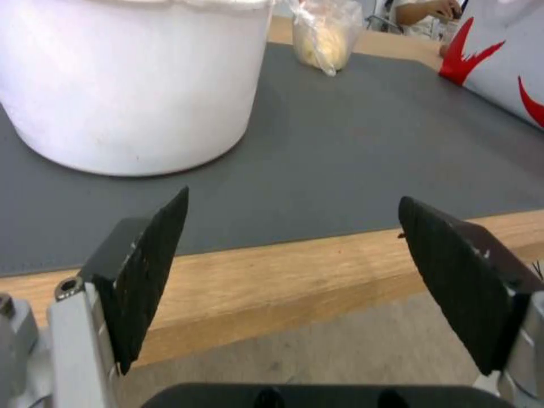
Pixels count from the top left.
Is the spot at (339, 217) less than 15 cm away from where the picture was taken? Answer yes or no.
No.

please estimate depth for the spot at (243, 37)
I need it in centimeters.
About 18.0 cm.

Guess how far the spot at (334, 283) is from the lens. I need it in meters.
About 0.161 m.

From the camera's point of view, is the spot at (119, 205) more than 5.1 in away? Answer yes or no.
Yes.

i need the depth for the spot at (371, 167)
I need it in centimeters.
About 25.8 cm.

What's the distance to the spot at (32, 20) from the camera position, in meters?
About 0.133 m.

